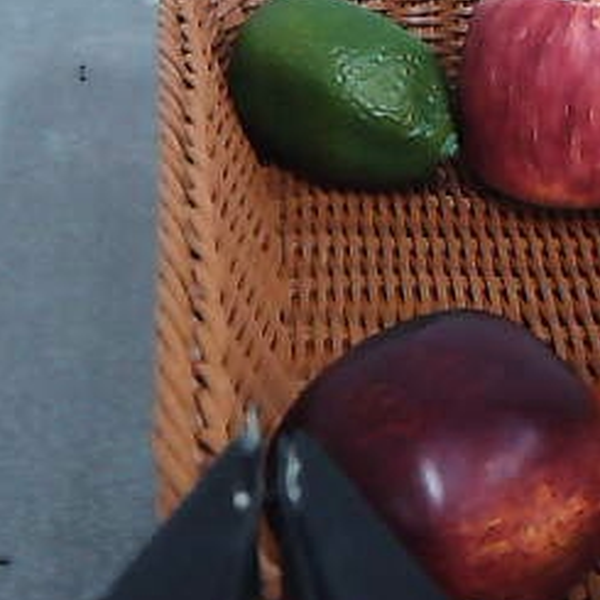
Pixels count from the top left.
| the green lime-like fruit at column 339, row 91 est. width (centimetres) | 8.1 |
